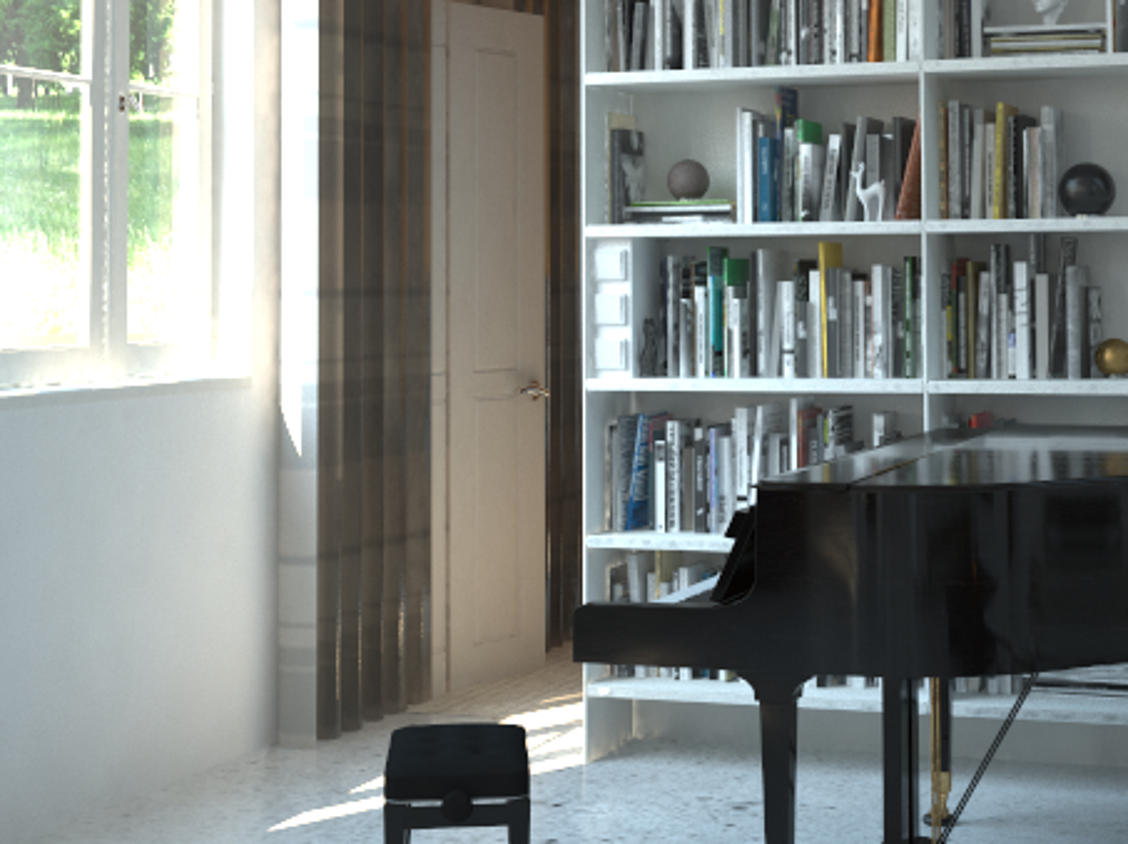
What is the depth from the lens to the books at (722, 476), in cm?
537.0
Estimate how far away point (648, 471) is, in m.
5.41
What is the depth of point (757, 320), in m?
5.35
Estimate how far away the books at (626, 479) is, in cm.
544.0
